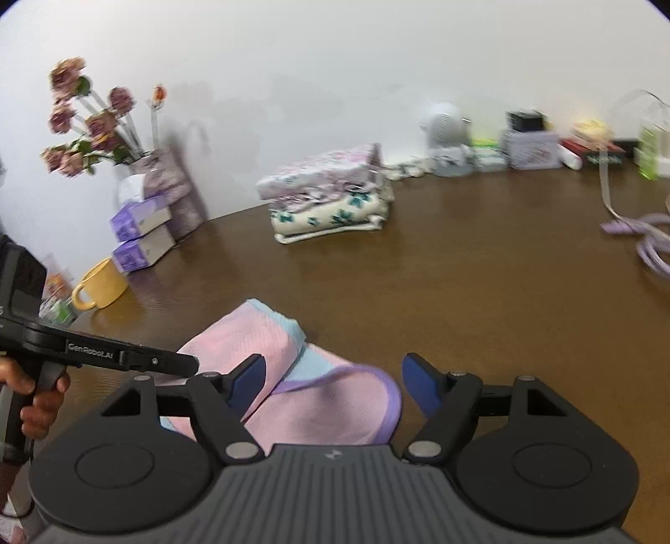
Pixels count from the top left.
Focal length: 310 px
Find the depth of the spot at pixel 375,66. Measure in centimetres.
49.1
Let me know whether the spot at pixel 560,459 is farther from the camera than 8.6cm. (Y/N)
N
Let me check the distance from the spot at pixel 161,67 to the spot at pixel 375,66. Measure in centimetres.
55.2
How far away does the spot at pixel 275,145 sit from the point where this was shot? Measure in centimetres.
64.5
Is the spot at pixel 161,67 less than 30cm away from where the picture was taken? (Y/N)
N
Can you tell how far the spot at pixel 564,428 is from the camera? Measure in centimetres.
5.2
